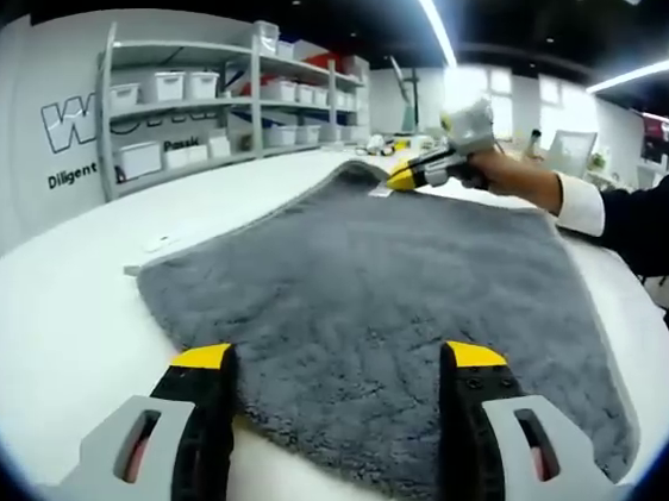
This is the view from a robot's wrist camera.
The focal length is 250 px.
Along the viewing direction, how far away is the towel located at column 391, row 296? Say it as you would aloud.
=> Sixteen centimetres
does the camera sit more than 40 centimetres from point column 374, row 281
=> Nope
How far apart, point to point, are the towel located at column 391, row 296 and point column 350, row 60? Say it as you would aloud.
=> Five hundred fourteen centimetres
